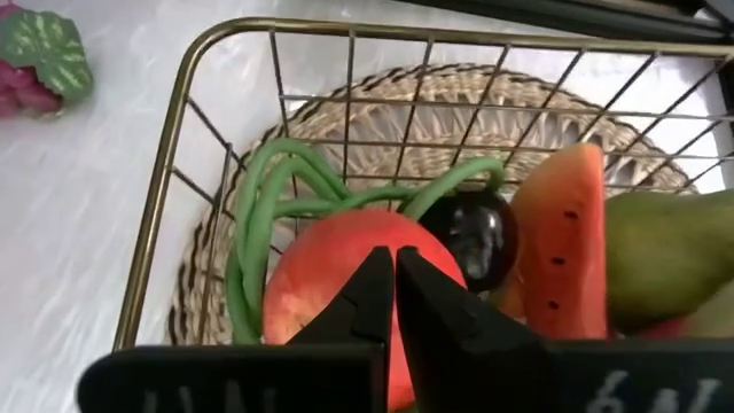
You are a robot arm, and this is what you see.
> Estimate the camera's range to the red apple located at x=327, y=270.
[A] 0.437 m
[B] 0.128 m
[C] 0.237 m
B
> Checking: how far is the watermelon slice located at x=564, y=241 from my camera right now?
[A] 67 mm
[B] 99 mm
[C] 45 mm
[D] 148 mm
D
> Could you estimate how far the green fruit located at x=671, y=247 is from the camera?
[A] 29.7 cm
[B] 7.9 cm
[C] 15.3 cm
C
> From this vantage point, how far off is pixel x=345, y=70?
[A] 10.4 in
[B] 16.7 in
A
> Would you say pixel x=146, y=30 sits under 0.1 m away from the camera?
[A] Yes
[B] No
B
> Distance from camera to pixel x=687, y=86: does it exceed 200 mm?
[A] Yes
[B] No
A
